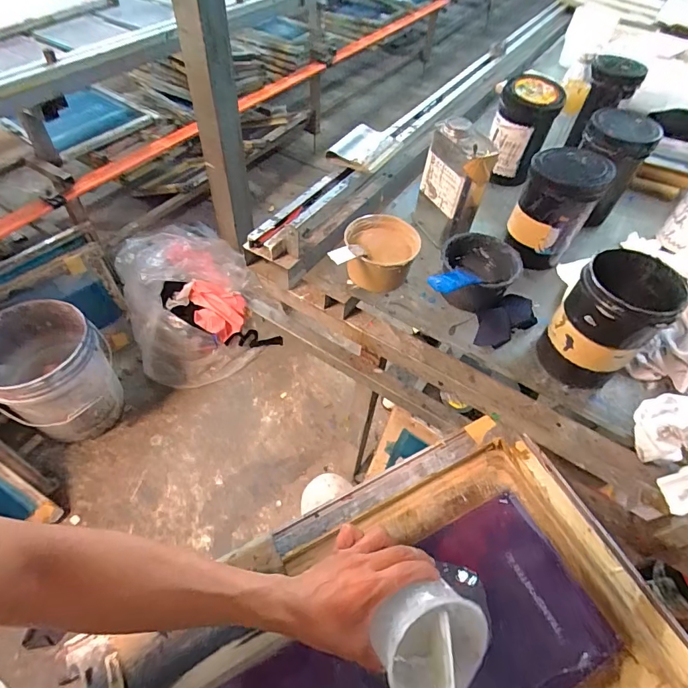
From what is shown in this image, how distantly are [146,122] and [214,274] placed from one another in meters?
0.583

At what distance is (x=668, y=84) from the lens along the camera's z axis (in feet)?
3.441

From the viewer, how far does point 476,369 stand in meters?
0.651

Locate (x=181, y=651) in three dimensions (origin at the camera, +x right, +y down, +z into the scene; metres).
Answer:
(-0.185, 0.350, 0.490)

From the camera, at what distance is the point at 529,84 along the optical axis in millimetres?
797

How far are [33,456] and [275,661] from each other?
1.159 meters

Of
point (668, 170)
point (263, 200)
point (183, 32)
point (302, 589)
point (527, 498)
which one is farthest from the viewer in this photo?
point (263, 200)

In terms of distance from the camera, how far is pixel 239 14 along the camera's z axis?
1464 millimetres

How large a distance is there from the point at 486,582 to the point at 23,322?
1269mm

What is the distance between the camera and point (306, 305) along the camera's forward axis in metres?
0.745

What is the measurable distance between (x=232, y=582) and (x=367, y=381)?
400mm

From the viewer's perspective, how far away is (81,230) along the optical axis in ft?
4.265

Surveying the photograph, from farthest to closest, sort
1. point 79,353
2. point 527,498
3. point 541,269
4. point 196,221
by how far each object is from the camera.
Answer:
point 196,221
point 79,353
point 541,269
point 527,498

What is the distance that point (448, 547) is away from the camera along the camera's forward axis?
592mm

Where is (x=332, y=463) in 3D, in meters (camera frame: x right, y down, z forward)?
(-0.036, 0.381, 1.374)

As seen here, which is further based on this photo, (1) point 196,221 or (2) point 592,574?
(1) point 196,221

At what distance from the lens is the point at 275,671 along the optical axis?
1.656 feet

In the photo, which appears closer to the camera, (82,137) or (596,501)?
(596,501)

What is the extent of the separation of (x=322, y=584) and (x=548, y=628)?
323mm

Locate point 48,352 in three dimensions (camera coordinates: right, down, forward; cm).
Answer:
(-88.5, 2.5, 127.0)

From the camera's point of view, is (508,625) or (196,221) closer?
(508,625)

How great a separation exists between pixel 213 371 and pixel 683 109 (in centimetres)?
153.5

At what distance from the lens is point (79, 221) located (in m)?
1.276
